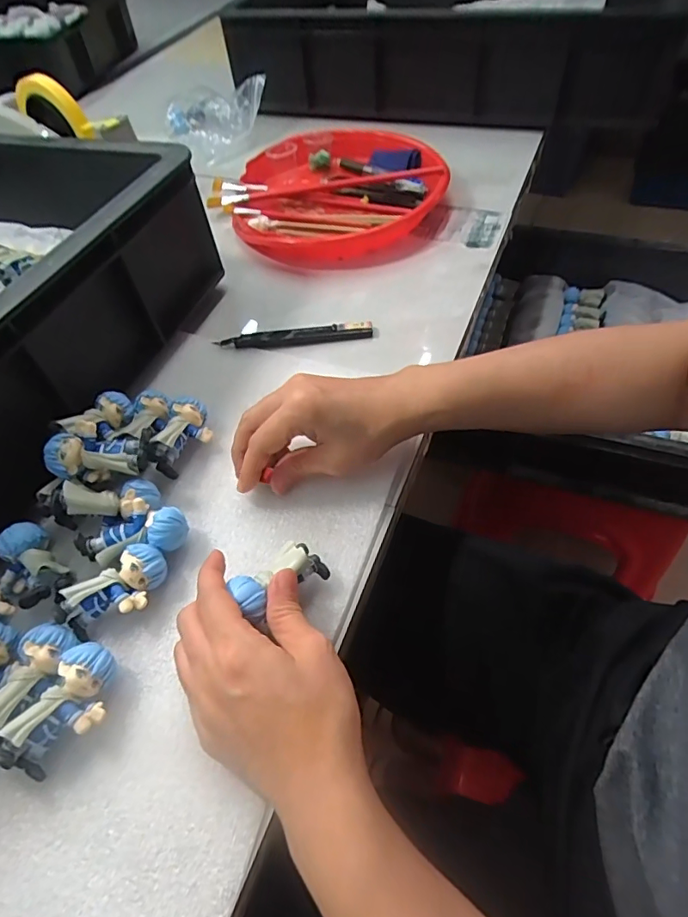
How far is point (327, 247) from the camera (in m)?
0.557
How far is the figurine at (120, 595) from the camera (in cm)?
29.6
